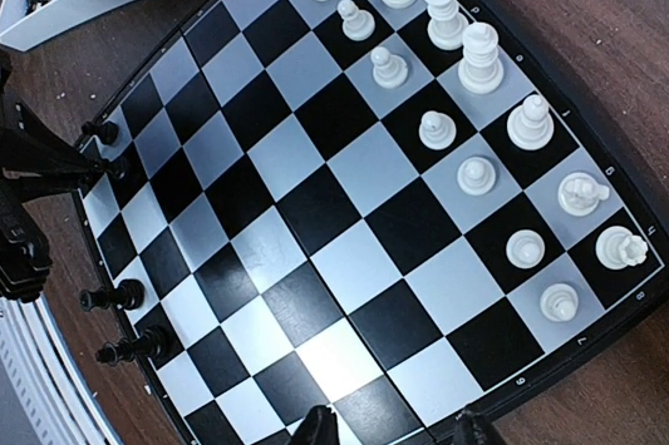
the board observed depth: 192 mm
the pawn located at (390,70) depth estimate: 181 mm
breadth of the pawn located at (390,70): 15 mm
